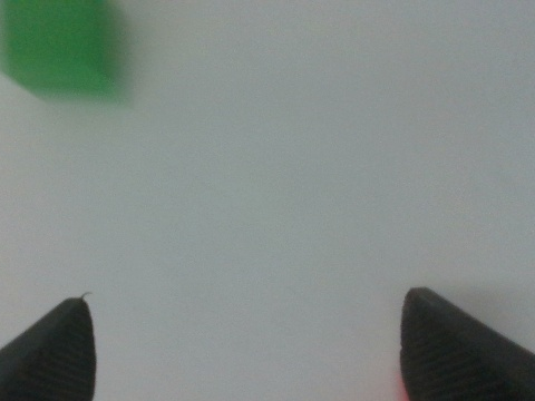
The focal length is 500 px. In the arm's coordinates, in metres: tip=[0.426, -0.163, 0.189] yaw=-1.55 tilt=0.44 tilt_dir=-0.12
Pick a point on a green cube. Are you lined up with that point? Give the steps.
Green cube: pixel (57, 45)
Going straight down, the gripper lands at: (225, 267)
Error right in the picture ≈ -0.078 m
Error up in the picture ≈ 0.116 m
Picture right, in the arm's axes = (cos(yaw), sin(yaw)) = (cos(-1.55), sin(-1.55)) = (0.021, -1.000)
Picture up, in the arm's axes = (-sin(yaw), cos(yaw)) = (1.000, 0.021)
Move = error right × picture right + error up × picture up = -0.078 × (0.021, -1.000) + 0.116 × (1.000, 0.021) = (0.114, 0.080) m
Goal = tip + move = (0.426, -0.163) + (0.114, 0.080) = (0.540, -0.083) m
Length of the move = √(0.114² + 0.080²) = 0.139 m
Lined up (within 0.02 m)? 0.139 ≥ 0.02, so no
